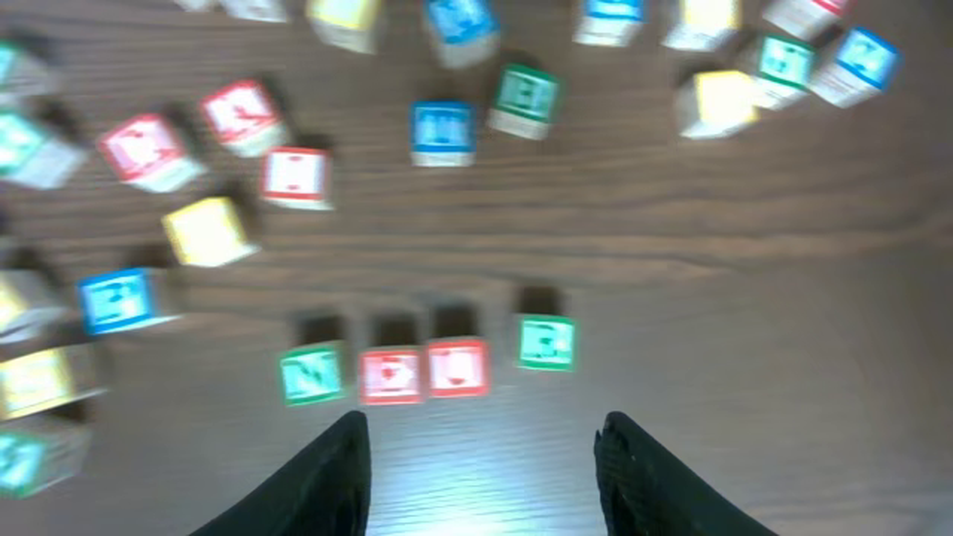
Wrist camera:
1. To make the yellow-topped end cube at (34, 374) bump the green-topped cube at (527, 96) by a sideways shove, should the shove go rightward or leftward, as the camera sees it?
Rightward
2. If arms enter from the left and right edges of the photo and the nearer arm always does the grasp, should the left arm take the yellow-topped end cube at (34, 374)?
Yes
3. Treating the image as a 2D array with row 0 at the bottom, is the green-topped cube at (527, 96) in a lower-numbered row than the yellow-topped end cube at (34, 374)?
No
